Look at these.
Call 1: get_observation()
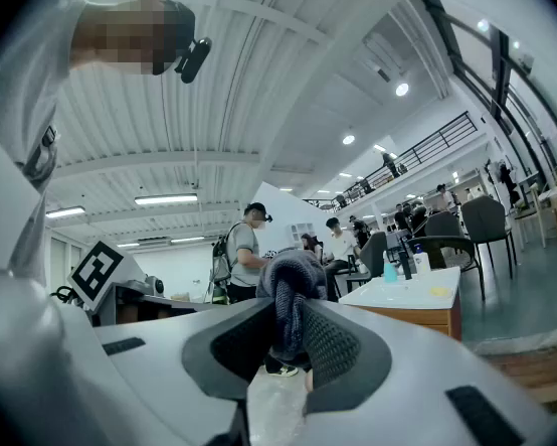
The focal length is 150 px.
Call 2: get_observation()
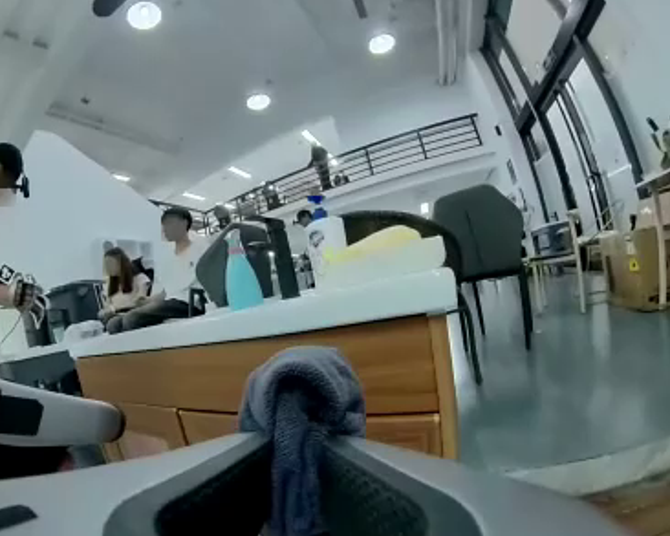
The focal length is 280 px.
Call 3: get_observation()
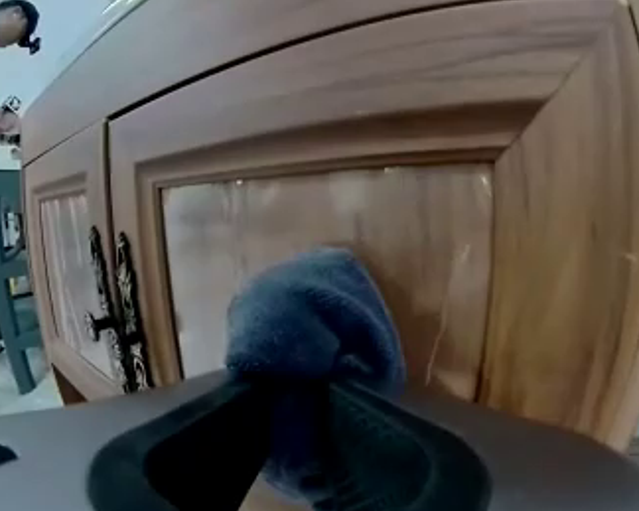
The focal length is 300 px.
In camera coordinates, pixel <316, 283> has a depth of 0.1 m.
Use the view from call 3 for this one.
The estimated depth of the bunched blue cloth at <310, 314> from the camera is 0.1 m.
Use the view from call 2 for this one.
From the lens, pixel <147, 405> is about 0.3 m away.
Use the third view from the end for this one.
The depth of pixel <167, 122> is 1.5 m.
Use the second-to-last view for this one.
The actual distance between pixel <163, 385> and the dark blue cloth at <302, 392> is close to 0.3 m.
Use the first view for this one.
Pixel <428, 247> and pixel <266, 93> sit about 2.2 m from each other.
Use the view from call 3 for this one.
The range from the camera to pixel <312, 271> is 0.1 m.
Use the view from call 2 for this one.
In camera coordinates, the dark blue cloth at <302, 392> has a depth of 0.1 m.
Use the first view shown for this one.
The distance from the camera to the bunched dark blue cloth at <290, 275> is 0.1 m.
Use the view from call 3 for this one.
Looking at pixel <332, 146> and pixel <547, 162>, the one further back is pixel <332, 146>.
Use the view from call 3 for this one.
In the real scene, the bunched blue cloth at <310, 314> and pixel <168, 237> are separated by 0.1 m, point to point.
